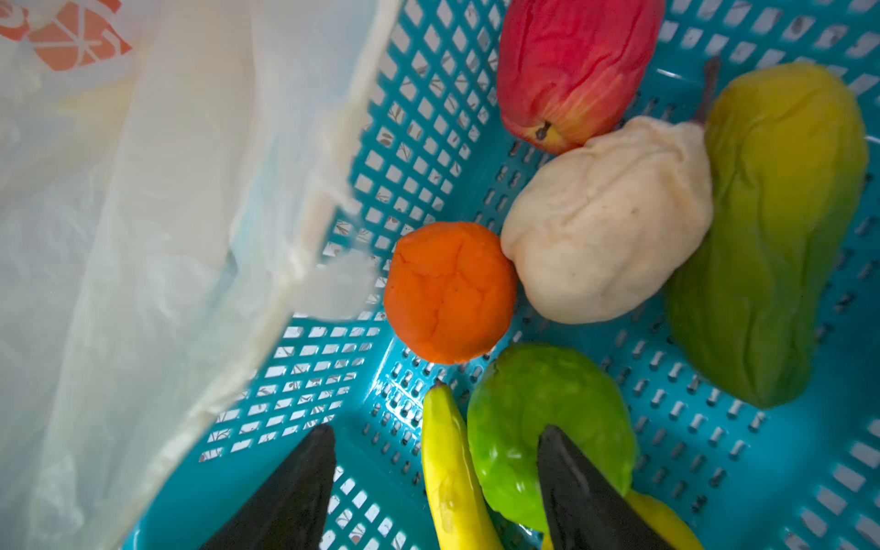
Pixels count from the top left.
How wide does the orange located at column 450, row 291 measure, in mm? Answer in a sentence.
A grasp on the orange located at column 450, row 291 requires a jaw opening of about 63 mm.
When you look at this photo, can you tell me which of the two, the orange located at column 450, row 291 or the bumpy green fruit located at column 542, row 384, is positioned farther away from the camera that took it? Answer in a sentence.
As for the orange located at column 450, row 291 and the bumpy green fruit located at column 542, row 384, the farther away is the orange.
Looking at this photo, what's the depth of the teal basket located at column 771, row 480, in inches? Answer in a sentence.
The teal basket located at column 771, row 480 is at a depth of 5.5 in.
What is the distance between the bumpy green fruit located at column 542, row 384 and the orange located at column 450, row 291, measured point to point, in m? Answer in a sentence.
The 3D distance between the bumpy green fruit located at column 542, row 384 and the orange located at column 450, row 291 comes to 0.053 m.
